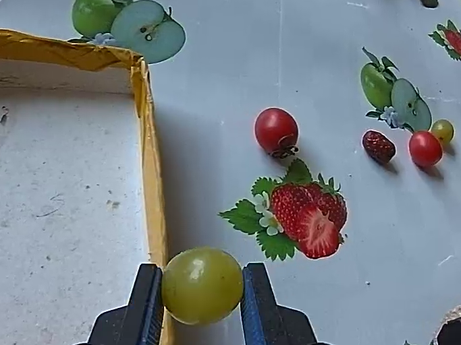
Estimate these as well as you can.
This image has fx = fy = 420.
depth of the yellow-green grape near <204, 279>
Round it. 11 cm
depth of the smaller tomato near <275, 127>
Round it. 27 cm
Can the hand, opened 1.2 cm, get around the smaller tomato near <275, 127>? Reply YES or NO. NO
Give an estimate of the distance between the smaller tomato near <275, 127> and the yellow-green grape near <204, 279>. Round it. 18 cm
